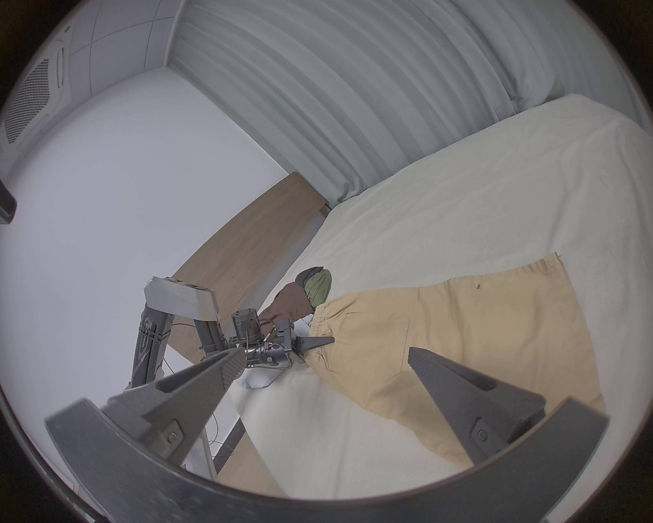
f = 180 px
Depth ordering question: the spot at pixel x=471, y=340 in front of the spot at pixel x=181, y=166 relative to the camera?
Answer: yes
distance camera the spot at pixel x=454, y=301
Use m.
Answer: 0.232
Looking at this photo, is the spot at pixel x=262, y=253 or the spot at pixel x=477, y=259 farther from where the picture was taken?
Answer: spot at pixel x=262, y=253
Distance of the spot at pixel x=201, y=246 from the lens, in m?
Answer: 0.884
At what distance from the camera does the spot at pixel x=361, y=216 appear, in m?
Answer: 0.887
